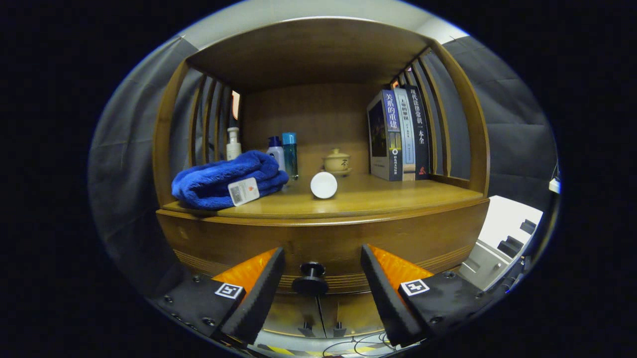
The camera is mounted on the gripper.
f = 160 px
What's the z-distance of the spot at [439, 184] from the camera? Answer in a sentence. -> Measured from the camera, the spot at [439, 184] is 10.7 in away.
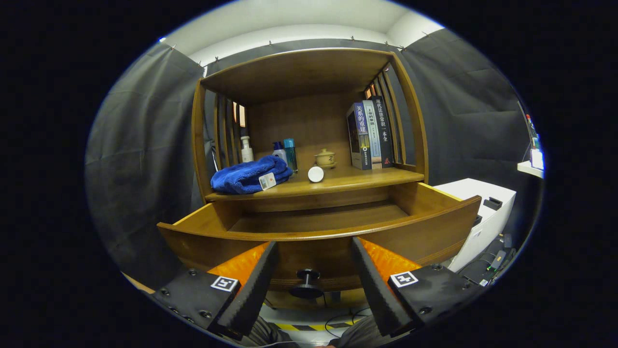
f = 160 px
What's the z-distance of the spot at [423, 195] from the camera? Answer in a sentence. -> Measured from the camera, the spot at [423, 195] is 11.3 in away.
